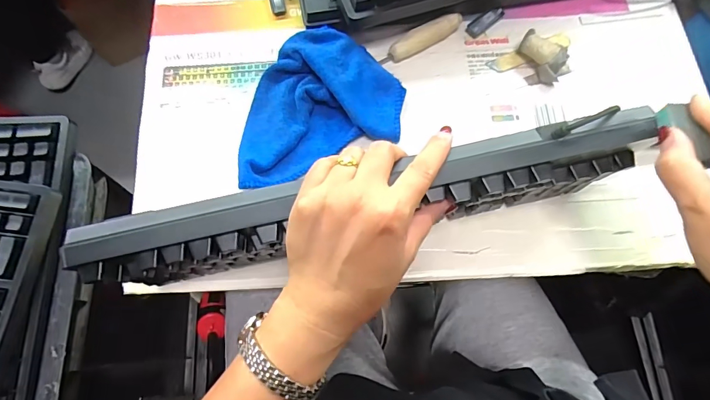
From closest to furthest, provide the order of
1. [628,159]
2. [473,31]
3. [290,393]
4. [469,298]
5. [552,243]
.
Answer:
[290,393] → [628,159] → [552,243] → [473,31] → [469,298]

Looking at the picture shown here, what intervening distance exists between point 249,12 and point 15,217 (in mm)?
330

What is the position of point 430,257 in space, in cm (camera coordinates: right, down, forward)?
(7.6, 5.8, 41.0)

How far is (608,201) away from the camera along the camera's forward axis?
415 mm

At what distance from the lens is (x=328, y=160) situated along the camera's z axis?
0.928 feet

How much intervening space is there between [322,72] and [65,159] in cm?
26.4

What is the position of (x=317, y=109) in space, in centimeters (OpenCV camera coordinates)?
(-4.1, -9.9, 44.9)

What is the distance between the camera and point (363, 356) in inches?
18.39

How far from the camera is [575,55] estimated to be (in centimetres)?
47.6

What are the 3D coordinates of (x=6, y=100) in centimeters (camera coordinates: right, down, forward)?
(-91.3, -26.0, 107.2)

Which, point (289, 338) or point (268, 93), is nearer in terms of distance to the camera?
point (289, 338)

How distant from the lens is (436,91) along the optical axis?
18.47 inches

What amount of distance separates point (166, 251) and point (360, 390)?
0.736ft

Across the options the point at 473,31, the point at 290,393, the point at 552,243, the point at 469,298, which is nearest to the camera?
the point at 290,393

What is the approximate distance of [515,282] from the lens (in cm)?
54.6

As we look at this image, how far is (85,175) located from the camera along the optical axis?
0.400 m

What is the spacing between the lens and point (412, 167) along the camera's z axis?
0.273 metres

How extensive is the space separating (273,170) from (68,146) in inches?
7.87

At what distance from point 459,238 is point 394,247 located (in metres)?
0.179

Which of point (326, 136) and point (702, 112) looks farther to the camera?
point (326, 136)

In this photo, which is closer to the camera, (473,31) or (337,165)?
(337,165)

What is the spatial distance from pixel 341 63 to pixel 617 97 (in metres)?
0.305

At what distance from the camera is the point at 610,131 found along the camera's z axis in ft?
0.968
